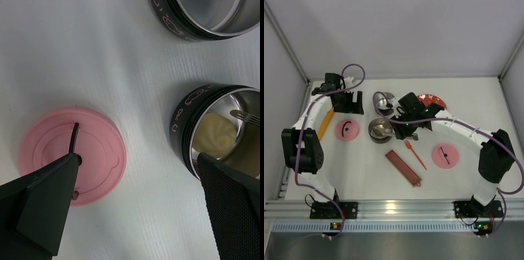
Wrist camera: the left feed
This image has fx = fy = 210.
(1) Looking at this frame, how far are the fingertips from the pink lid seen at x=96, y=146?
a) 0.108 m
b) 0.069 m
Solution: a) 0.108 m
